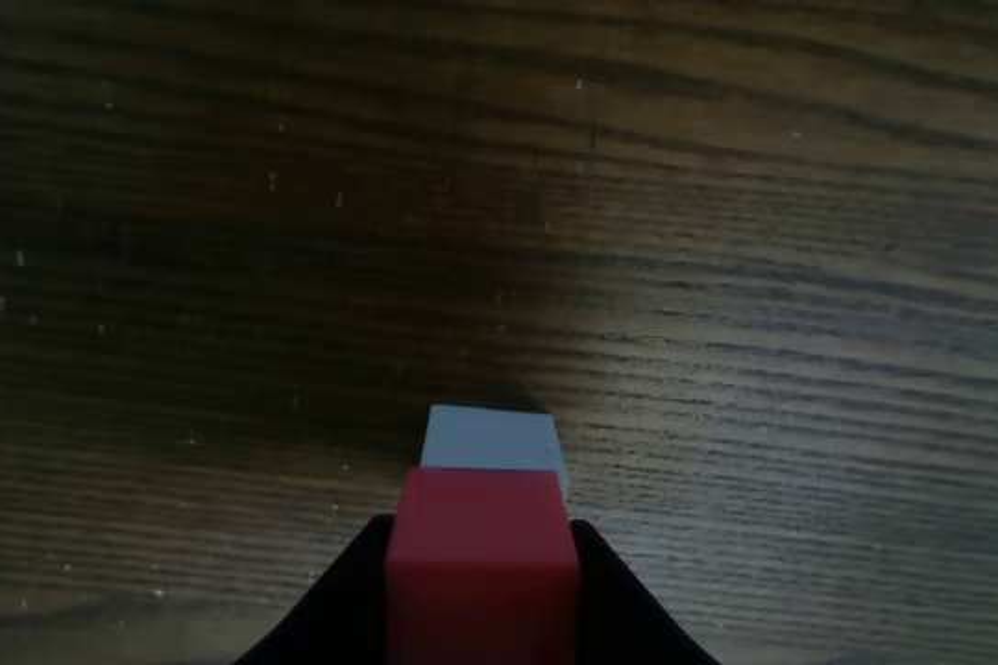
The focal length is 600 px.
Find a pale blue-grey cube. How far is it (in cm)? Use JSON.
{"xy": [494, 440], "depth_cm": 11.3}
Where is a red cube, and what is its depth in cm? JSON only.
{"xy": [477, 577], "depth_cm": 7.8}
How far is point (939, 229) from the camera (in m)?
0.116
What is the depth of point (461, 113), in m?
0.111
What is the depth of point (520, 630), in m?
0.079
